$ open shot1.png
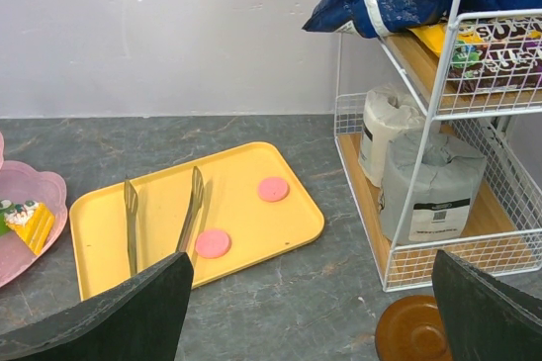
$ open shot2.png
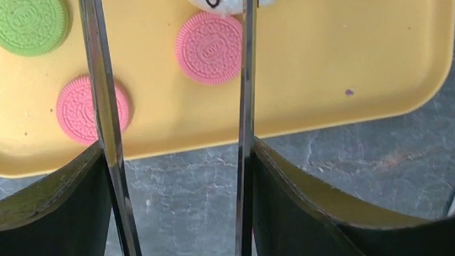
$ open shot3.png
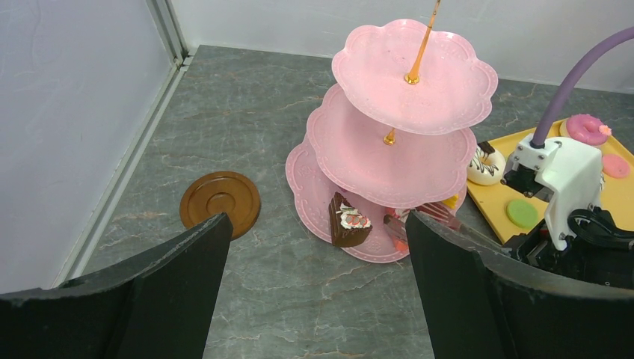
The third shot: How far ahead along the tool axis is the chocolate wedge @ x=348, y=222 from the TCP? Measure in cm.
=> 13.7
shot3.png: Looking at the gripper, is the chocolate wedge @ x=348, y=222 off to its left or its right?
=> right
